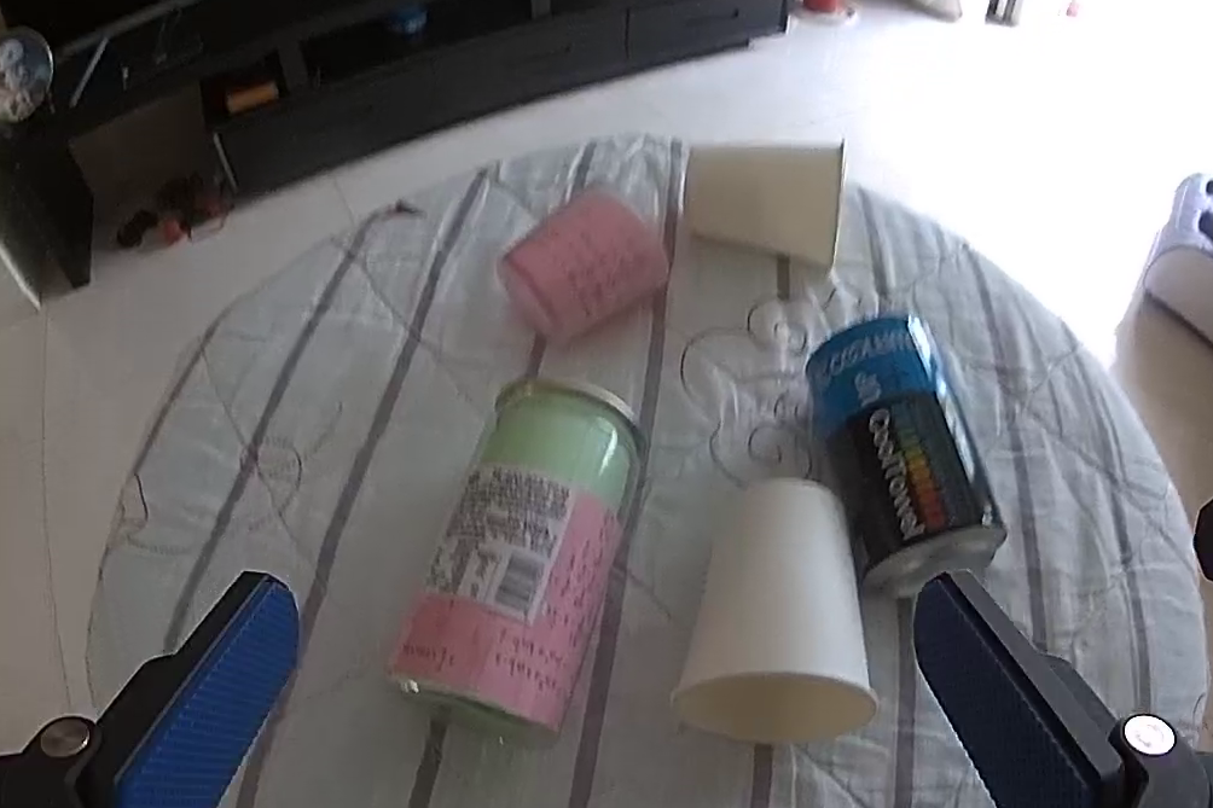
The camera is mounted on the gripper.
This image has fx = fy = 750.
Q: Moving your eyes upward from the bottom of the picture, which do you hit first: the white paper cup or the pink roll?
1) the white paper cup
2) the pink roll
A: 1
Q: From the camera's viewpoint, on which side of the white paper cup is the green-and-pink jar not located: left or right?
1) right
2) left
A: 1
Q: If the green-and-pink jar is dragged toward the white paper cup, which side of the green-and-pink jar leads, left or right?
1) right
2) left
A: 1
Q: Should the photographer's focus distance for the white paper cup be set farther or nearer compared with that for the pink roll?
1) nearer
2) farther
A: 1
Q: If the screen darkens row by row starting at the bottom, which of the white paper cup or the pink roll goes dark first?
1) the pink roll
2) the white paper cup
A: 2
